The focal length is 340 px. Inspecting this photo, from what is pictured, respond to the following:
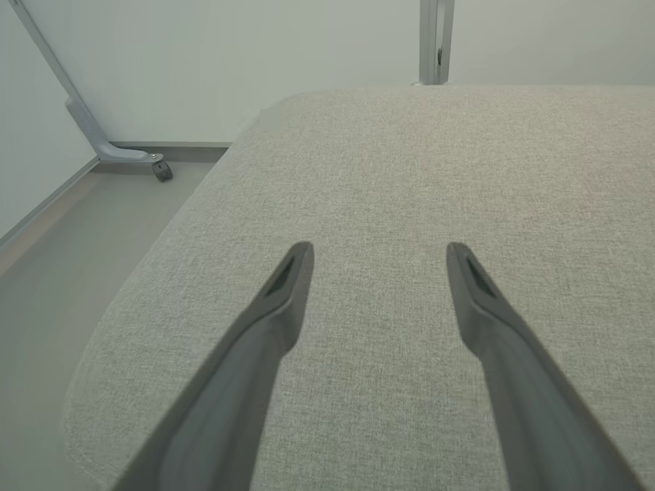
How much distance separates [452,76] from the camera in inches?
26.30

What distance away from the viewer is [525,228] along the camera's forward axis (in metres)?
0.22

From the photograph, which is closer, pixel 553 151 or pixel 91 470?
pixel 91 470

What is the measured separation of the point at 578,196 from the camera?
0.23 m

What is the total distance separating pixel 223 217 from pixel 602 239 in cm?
29.5

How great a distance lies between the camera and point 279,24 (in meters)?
0.68

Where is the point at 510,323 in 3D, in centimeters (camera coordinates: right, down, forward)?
(4.0, 1.7, 6.8)

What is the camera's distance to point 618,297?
176 mm

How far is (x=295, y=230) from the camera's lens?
0.27m

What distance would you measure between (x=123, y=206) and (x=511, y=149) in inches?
38.40

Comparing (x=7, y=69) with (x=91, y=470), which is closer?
(x=91, y=470)

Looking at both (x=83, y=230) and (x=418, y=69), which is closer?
(x=418, y=69)

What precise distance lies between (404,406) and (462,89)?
374mm

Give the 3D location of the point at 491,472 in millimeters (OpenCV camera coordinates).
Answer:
(80, 113, 155)

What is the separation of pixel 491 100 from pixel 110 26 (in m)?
0.86

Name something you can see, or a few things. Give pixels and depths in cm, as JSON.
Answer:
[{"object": "metal frame leg", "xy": [96, 136], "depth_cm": 99.6}, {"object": "wall", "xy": [239, 55], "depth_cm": 75.3}]

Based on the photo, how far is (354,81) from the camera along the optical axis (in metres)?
0.73

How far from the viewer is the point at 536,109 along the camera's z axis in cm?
31.9
